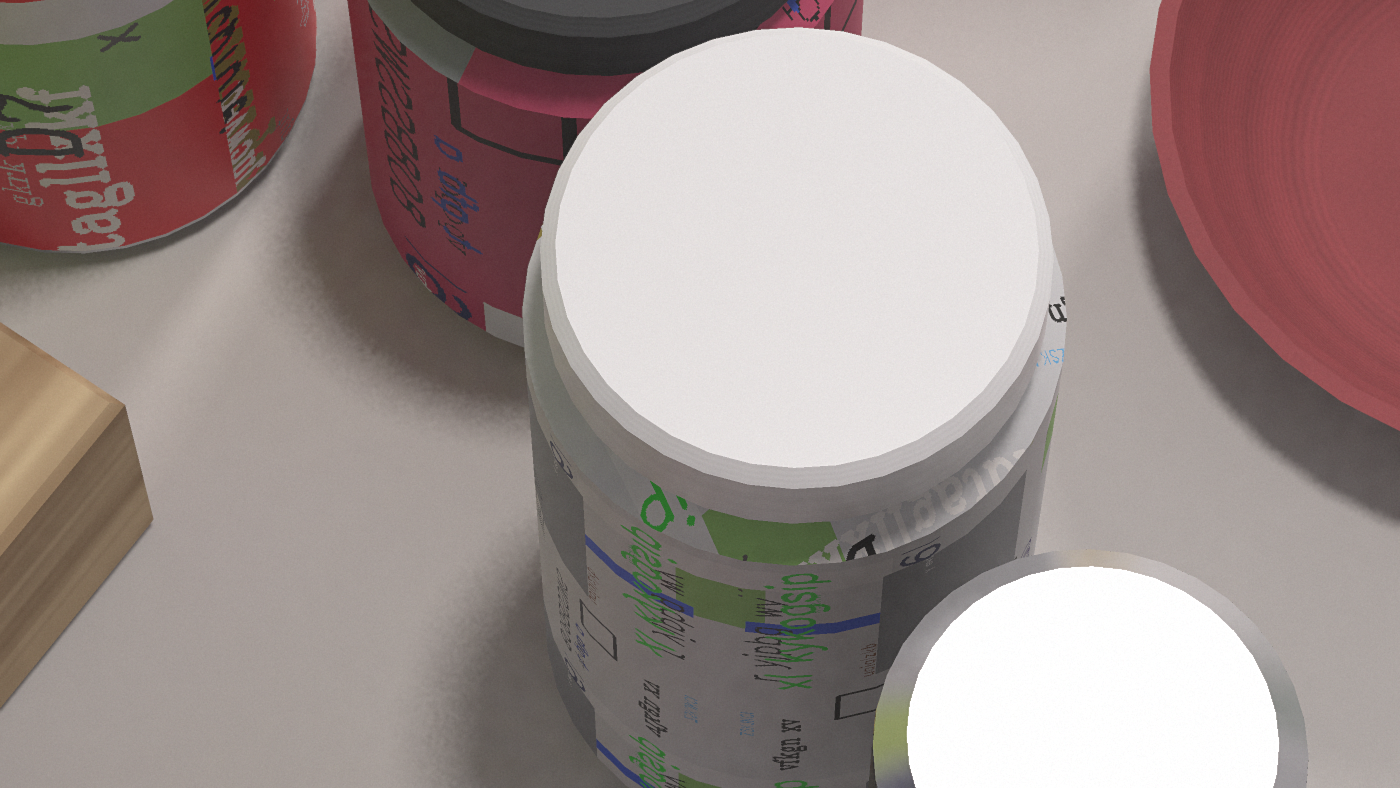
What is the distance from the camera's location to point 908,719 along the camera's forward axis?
62.0 cm

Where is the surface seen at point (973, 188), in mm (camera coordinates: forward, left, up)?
(654, -35, 26)

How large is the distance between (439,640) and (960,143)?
5.93 inches

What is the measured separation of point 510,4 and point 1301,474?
0.523ft

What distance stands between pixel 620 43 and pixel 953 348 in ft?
0.258

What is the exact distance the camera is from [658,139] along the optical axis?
2.155ft

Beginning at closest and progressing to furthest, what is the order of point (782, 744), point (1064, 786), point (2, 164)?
point (1064, 786), point (782, 744), point (2, 164)

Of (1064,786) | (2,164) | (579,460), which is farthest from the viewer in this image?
(2,164)

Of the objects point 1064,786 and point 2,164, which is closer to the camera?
point 1064,786

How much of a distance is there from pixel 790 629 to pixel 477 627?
0.106 meters

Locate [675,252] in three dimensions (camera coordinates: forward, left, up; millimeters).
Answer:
(650, 3, 18)

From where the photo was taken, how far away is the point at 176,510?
0.778 meters

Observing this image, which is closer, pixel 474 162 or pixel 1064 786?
pixel 1064 786

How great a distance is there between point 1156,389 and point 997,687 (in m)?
0.171

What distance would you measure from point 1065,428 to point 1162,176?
1.82 inches

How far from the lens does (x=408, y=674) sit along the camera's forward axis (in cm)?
76.7

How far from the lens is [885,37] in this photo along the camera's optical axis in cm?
81.2

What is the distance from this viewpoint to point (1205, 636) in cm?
62.5

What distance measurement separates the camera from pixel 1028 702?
2.039 ft

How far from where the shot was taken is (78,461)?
0.734 meters

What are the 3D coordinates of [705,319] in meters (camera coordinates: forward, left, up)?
(0.646, -0.001, 0.009)

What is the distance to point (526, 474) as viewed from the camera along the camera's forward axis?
2.560ft
